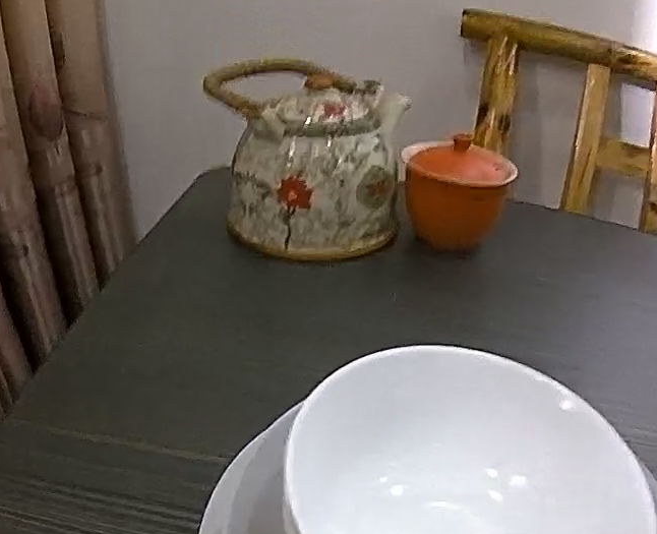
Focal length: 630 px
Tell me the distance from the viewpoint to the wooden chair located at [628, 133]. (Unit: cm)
71.2 centimetres
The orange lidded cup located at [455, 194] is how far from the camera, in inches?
18.0 inches
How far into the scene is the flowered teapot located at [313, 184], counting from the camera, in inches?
17.5 inches
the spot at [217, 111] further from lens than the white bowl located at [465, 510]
yes
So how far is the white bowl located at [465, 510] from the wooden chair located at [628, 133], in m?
0.676 metres
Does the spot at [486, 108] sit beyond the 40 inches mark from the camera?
no
